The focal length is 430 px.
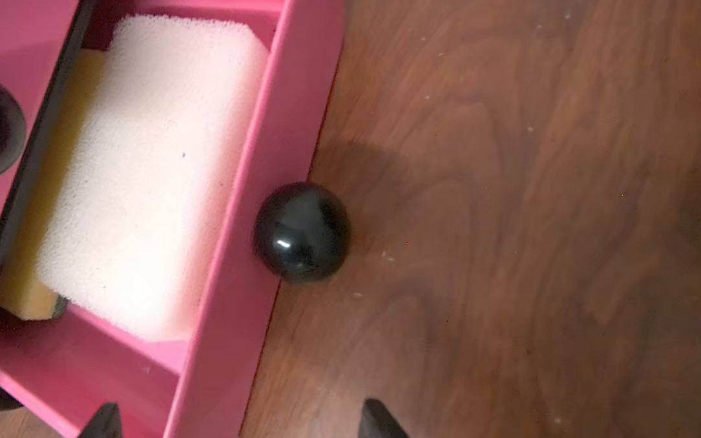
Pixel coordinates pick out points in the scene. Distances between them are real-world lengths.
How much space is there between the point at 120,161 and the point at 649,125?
16.3cm

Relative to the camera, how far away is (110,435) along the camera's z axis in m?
0.081

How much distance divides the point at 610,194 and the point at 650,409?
0.163ft

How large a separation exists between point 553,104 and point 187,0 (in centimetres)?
13.1

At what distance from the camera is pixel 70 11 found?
13.0 centimetres

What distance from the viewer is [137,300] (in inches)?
5.38

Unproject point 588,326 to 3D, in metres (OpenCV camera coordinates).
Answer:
(0.059, 0.025, 0.136)

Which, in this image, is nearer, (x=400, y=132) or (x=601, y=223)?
(x=601, y=223)

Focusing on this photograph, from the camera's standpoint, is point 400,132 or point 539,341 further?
point 400,132

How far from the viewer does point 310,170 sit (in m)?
0.167

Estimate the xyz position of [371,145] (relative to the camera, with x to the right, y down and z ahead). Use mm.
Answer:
(6, -25, 162)

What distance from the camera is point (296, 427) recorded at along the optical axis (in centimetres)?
15.3

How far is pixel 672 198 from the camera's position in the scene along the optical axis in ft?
0.443

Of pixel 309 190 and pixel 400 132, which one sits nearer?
pixel 309 190

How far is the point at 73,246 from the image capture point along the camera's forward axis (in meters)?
0.146

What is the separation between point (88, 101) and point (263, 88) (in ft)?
0.278

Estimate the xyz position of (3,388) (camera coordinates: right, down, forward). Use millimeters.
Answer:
(-129, 60, 142)

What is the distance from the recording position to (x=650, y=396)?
13.0 cm

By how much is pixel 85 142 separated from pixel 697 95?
0.191m

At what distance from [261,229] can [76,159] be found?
0.086m

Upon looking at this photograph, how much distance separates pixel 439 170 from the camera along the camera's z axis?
15.3 cm
